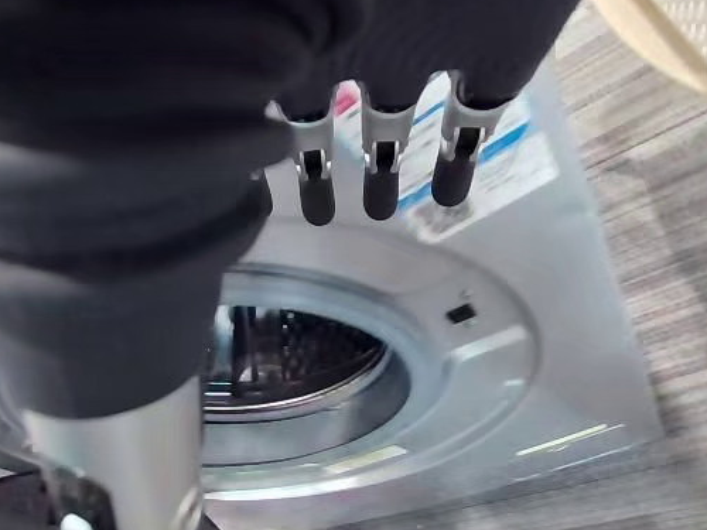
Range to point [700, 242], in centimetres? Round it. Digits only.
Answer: 61
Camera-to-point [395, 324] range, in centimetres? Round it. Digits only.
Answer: 26
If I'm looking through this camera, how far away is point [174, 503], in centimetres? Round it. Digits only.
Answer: 7
